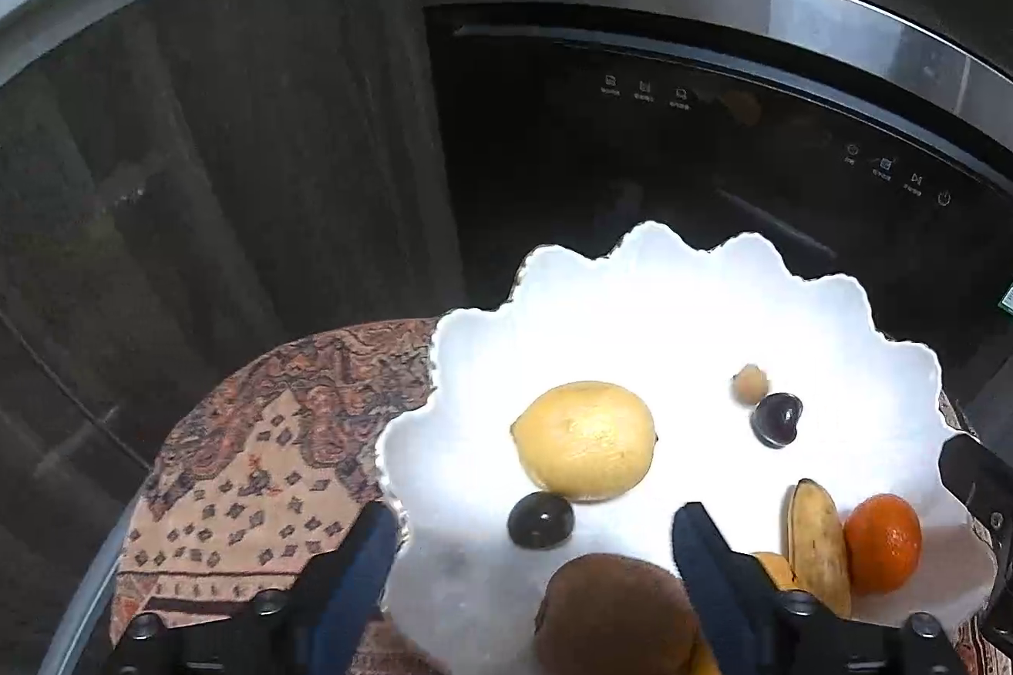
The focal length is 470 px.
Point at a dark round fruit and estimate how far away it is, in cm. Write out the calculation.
Position in the image: (540, 521)
Opposite edges: (507, 520), (573, 520)
Apparent size = 573 − 507 = 66 px
Actual size ≈ 2.9 cm
Distance = focal length × actual size / apparent size = 470 × 2.9 / 66 = 20.7 cm
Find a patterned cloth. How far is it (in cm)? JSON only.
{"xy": [262, 479], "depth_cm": 24.2}
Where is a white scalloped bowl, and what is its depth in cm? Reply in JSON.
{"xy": [661, 319], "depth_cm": 25.2}
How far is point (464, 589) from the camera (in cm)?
17.0
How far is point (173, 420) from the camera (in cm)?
30.5
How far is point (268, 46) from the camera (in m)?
0.249
